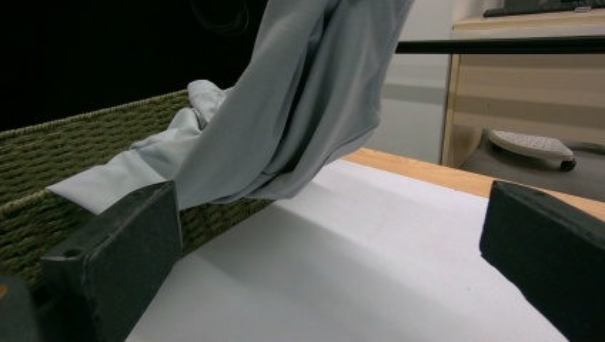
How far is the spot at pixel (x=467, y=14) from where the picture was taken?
approx. 124.5 centimeters

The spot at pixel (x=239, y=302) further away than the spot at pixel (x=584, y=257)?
yes

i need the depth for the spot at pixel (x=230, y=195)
approx. 24.0 centimeters

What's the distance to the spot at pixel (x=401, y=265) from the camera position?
approx. 28.7 centimeters

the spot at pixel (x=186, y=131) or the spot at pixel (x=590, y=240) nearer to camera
the spot at pixel (x=590, y=240)

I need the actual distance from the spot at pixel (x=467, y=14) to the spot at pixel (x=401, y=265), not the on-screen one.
approx. 133.0 centimeters

